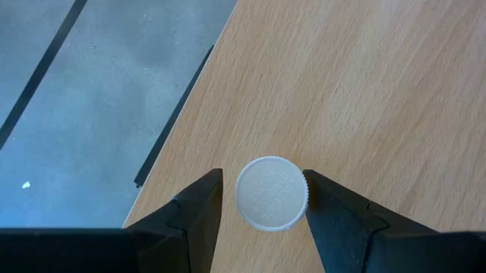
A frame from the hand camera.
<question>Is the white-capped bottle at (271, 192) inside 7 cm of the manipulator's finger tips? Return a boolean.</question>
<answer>true</answer>
